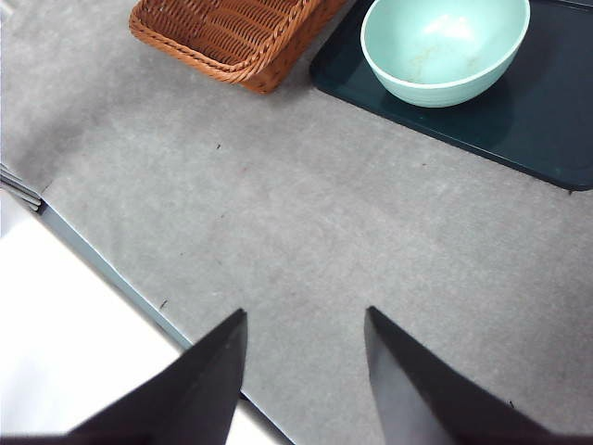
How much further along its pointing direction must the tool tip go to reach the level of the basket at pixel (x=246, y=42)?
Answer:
37.7 centimetres
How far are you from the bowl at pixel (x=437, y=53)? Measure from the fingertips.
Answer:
32.2 centimetres
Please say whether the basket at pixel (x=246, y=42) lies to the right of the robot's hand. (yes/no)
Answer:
no
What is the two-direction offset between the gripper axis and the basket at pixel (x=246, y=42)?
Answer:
left: 6.1 centimetres and up: 8.8 centimetres
